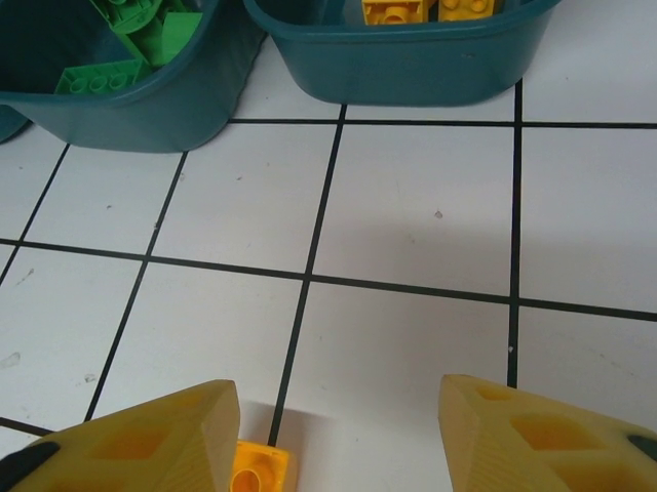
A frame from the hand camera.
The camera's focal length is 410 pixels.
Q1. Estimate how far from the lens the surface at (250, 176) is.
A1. approximately 10 inches

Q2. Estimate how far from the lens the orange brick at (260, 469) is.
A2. approximately 6 inches

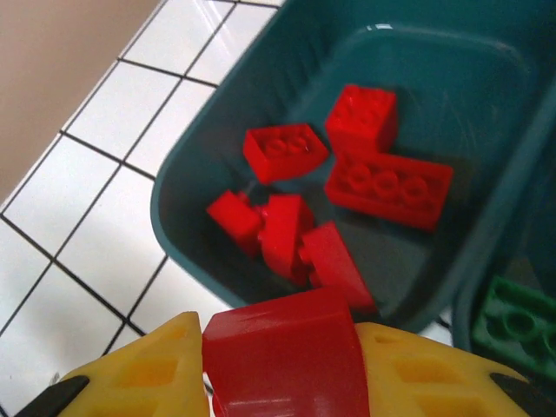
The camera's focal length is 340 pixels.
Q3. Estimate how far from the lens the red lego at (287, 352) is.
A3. approximately 3 inches

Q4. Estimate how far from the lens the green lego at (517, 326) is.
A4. approximately 6 inches

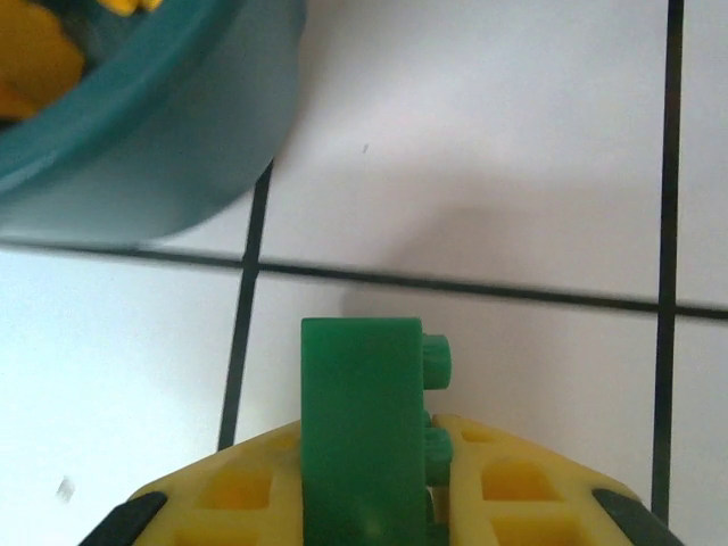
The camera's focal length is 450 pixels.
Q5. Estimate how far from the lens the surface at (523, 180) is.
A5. approximately 4 inches

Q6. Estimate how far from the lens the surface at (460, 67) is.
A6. approximately 4 inches

